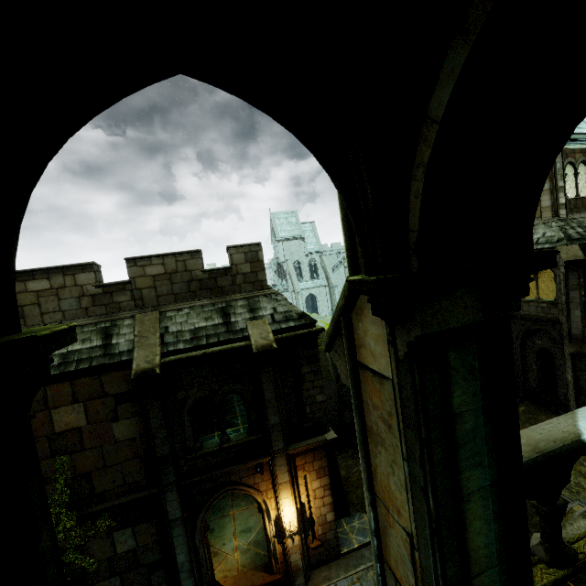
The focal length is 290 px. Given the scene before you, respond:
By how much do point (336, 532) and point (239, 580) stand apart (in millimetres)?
4078

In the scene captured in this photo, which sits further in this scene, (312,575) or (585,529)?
(312,575)

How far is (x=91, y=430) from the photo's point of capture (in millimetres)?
9359

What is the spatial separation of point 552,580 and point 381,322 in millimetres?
3228

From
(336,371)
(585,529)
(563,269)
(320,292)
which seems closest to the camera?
(585,529)

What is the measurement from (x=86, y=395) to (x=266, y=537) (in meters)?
8.49

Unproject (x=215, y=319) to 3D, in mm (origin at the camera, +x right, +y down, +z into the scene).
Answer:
(-2882, 972, 10914)

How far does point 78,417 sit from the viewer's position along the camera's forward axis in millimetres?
9250

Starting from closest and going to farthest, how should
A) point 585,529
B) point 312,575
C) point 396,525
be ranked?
point 396,525
point 585,529
point 312,575

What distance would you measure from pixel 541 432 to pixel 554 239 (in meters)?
15.8

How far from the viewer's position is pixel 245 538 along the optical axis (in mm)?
13570

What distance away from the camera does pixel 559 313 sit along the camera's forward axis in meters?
14.4

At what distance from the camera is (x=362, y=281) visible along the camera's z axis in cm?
184

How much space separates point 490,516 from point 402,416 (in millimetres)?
963

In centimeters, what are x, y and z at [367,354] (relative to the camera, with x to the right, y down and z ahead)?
(64, 53, 249)

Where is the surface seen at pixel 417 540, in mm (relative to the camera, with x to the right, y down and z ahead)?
(910, 1803, 2133)

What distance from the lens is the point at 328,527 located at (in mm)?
11945

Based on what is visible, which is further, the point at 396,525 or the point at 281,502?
the point at 281,502

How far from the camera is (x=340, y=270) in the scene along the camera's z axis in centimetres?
5922

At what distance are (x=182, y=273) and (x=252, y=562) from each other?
491 inches

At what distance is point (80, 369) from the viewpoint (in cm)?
934

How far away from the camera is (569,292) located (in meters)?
13.5

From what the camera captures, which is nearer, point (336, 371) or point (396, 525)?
point (396, 525)
